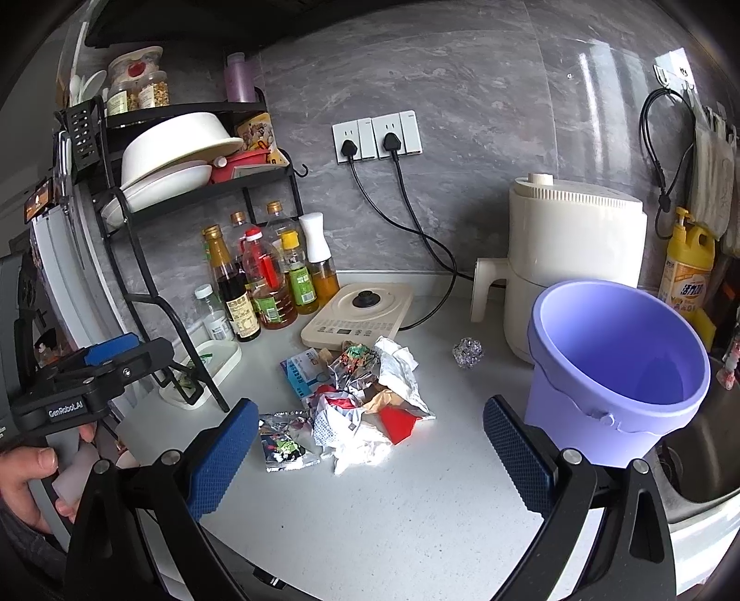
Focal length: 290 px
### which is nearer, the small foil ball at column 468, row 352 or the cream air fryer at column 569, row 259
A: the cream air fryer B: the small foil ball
A

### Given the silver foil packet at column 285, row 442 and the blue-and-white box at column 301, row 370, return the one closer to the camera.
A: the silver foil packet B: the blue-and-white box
A

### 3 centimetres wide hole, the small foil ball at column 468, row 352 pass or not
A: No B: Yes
A

